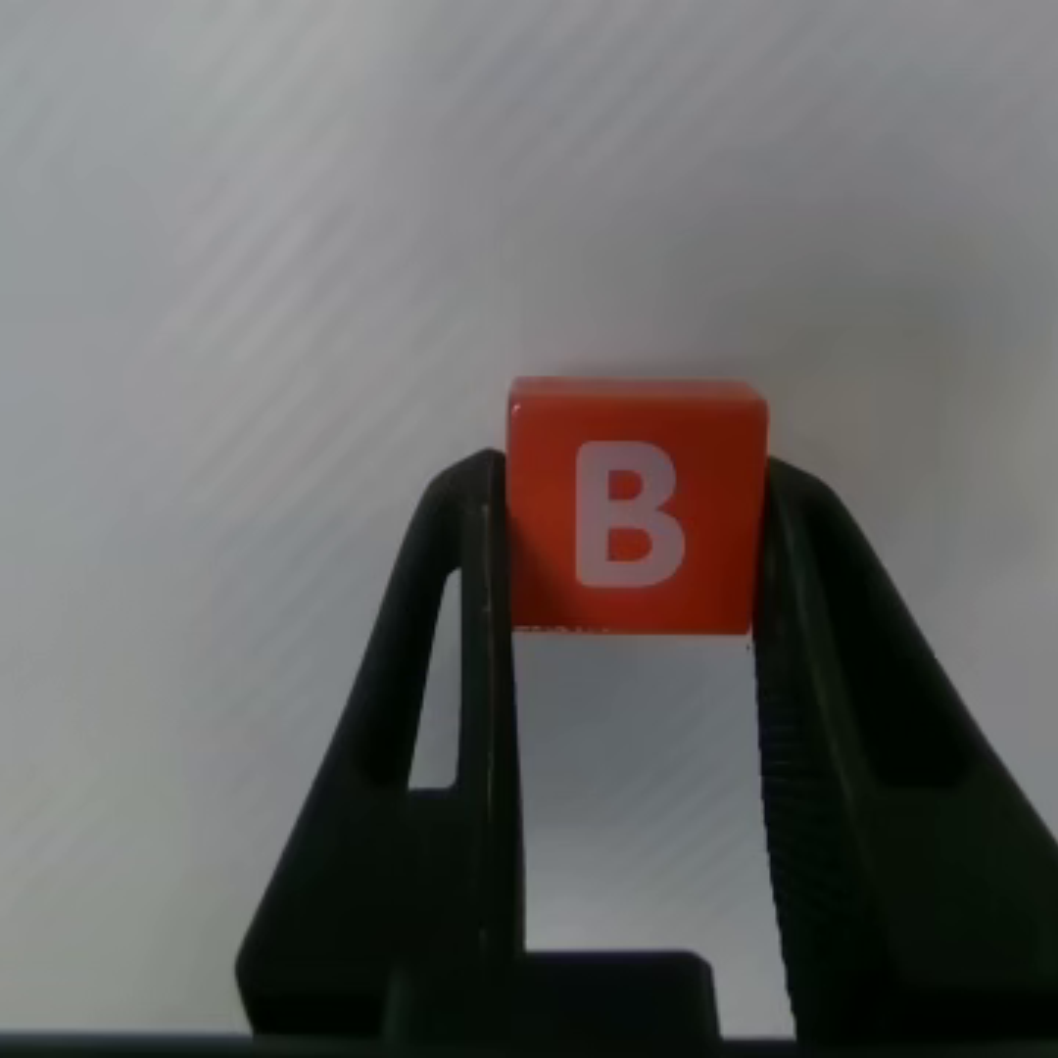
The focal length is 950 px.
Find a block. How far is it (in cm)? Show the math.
Location: (633, 451)
Edges: (509, 506), (759, 506)
Size in pixels = 759 - 509 = 250 px
Real size ≈ 3.0 cm
Depth = focal length * real size / size in pixels = 950 * 3.0 / 250 = 11.4 cm
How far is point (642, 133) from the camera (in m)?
0.128
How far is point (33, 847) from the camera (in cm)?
16.3
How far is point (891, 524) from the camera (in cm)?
14.7
